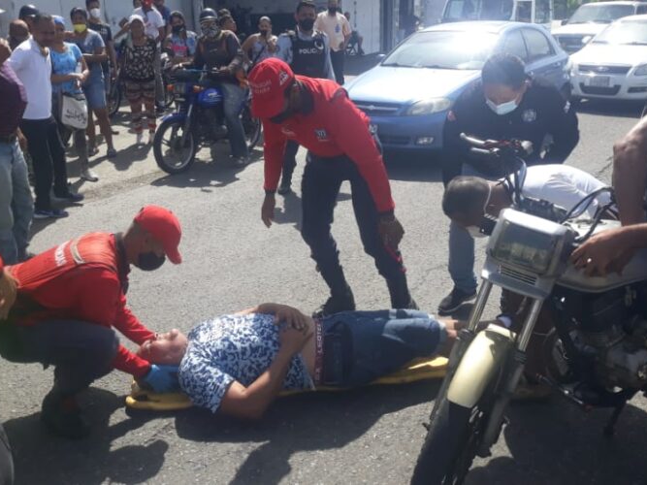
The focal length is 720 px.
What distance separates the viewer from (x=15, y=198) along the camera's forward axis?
5.44m

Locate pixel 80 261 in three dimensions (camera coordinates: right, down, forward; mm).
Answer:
(-1099, 85, 3240)

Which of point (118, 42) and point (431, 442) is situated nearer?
point (431, 442)

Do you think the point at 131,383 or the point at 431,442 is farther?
the point at 131,383

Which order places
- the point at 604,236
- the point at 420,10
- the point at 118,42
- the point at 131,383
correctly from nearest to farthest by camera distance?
the point at 604,236 < the point at 131,383 < the point at 118,42 < the point at 420,10

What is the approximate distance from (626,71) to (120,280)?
35.5 ft

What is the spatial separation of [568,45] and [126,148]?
38.8 ft

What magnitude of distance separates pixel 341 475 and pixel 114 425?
119 centimetres

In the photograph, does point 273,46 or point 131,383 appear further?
point 273,46

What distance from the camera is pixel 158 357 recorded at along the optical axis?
361 cm

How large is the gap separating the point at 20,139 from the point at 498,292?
394cm

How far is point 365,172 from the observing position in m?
4.00

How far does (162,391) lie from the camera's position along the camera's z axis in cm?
365

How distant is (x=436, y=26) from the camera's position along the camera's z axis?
33.6 feet

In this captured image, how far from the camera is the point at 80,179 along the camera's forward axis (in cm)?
808

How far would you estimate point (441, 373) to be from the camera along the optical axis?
3.76 metres

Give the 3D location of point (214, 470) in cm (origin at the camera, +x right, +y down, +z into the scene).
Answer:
(-48, 101, 319)

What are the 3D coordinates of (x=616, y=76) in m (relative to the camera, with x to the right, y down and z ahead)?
(4.86, -2.76, 12.00)

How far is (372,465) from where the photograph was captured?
10.5 ft

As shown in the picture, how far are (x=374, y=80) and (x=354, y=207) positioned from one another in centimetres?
520

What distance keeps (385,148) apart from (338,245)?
2989 millimetres

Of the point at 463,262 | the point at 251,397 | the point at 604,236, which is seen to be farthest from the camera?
the point at 463,262

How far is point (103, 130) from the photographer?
29.4ft
